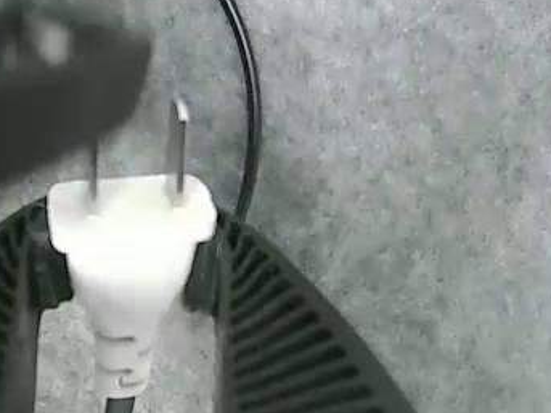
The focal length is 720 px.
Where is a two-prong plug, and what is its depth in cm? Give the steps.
Position in the image: (130, 233)
Edges: (70, 273), (212, 232)
Span in the image = √((212 − 70)² + (273 − 232)²) = 148 px
True span ≈ 2.2 cm
Depth = focal length × true span / span in the image = 720 × 2.2 / 148 = 10.7 cm
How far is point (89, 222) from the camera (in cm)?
10.7
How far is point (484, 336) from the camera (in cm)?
23.1
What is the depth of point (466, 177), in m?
0.232
